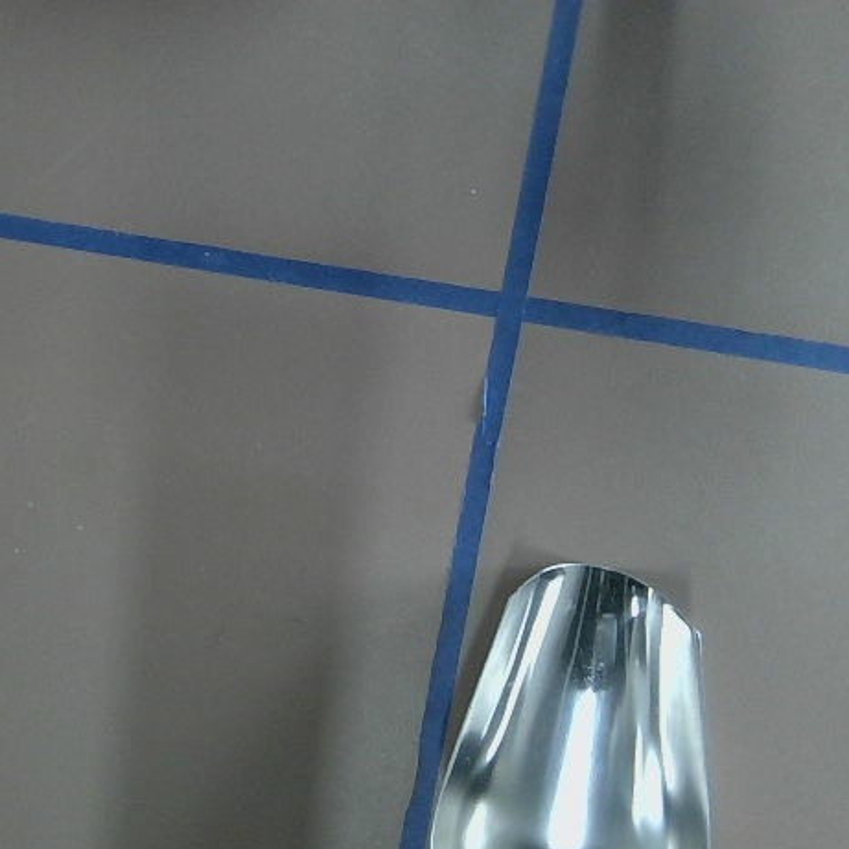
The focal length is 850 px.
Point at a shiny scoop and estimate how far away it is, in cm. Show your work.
Position in the image: (575, 783)
Edges: (465, 724), (702, 724)
Size in the image = 702 - 465 = 237 px
Physical size ≈ 9.0 cm
Depth = focal length * physical size / size in the image = 850 * 9.0 / 237 = 32.3 cm
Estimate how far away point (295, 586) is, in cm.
34.6
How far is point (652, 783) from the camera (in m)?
0.318
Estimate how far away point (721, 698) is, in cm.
33.2
